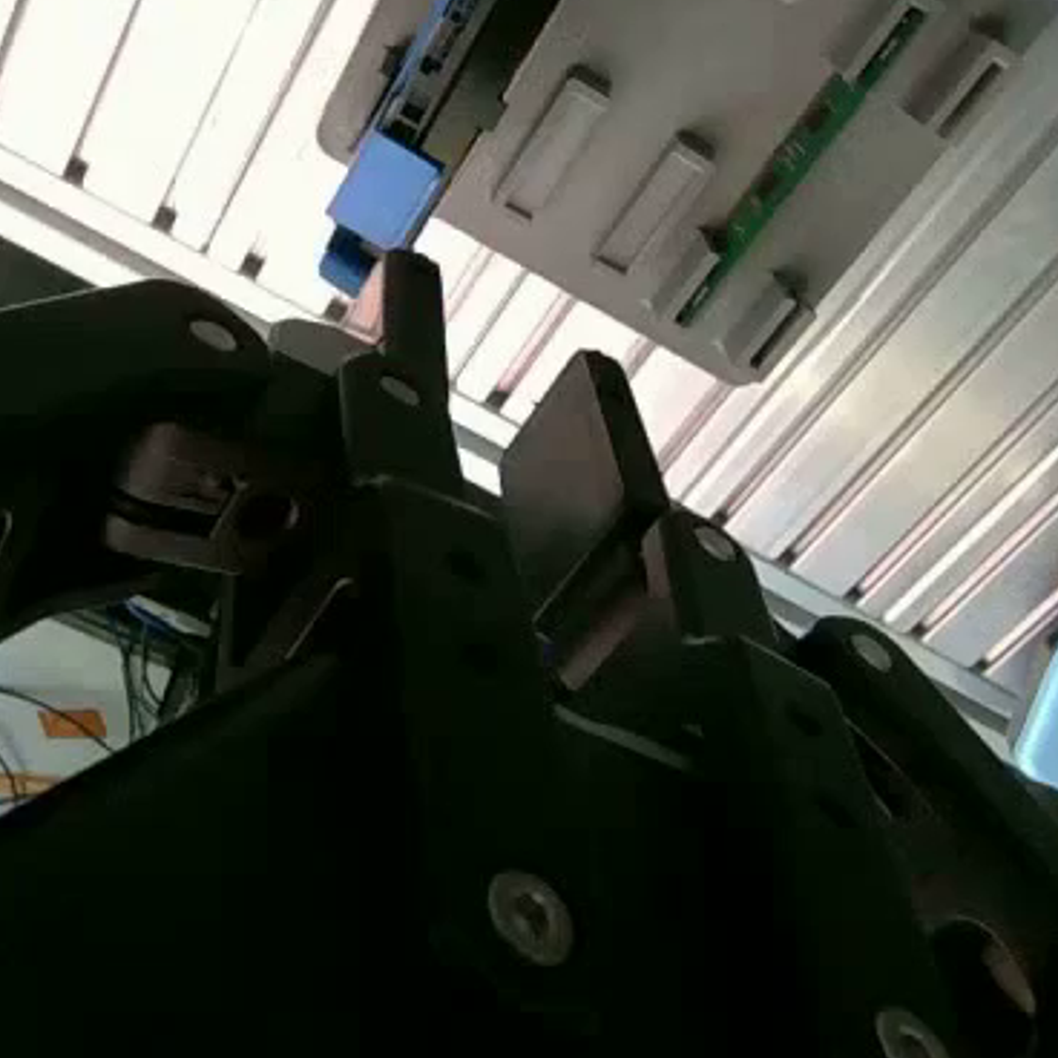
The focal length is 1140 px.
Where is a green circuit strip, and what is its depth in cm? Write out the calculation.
Position in the image: (823, 122)
Edge pixels: (676, 315), (911, 6)
Size in the image = √((911 - 676)² + (315 - 6)²) = 388 px
Physical size ≈ 8.5 cm
Depth = focal length · physical size / size in the image = 1140 · 8.5 / 388 = 25.0 cm
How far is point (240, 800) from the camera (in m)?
0.07
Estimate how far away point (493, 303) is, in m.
0.31
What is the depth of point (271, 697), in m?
0.08
